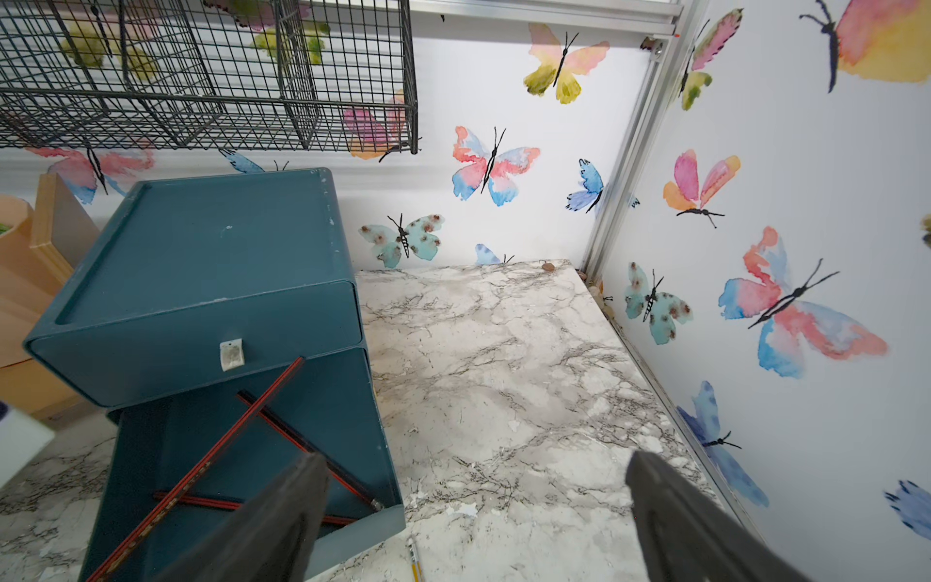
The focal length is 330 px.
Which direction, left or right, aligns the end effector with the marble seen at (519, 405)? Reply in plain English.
Right.
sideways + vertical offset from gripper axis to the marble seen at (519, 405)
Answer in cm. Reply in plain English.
Move 6.6 cm right and 23.8 cm down.
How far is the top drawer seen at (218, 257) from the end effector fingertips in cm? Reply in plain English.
26.6 cm from the fingertips.
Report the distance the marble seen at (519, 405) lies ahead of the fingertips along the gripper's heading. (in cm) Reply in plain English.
Around 26.5 cm forward.
